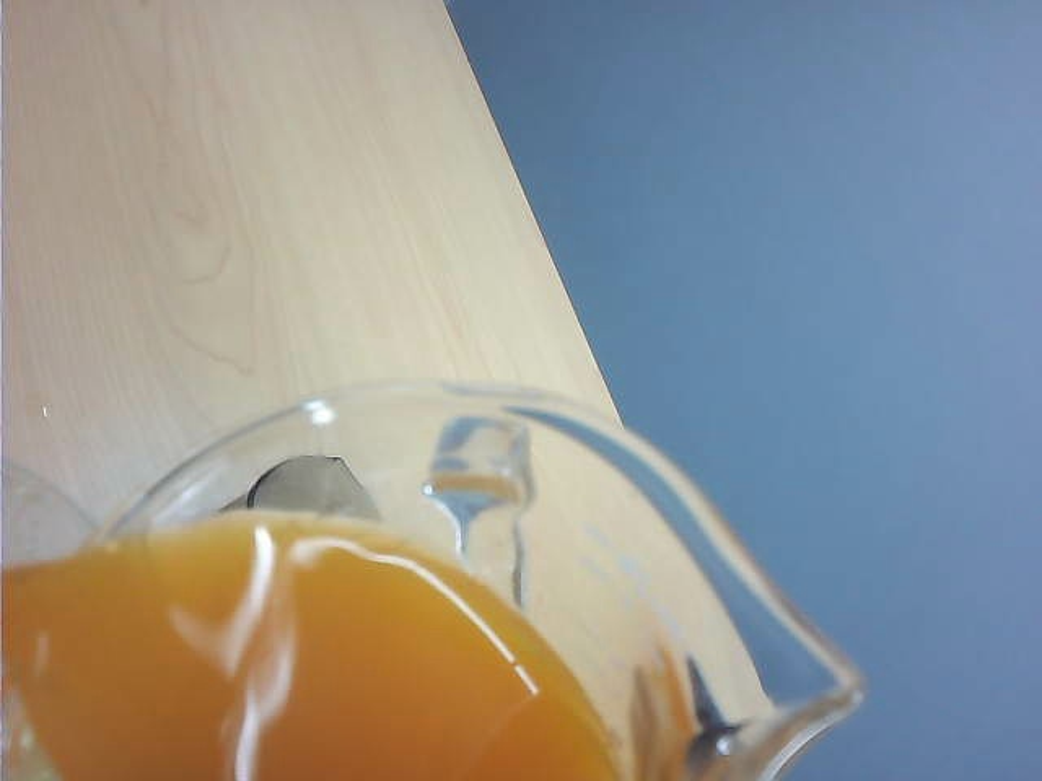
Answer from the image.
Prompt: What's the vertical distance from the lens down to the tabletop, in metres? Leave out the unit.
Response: 0.307

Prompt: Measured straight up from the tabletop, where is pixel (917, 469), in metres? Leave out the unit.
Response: 0.203

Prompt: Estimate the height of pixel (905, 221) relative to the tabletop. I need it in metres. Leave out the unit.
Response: 0.278

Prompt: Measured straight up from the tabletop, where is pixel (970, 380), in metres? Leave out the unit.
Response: 0.261

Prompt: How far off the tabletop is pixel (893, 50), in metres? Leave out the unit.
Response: 0.331

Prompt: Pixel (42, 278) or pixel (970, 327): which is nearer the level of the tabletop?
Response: pixel (42, 278)

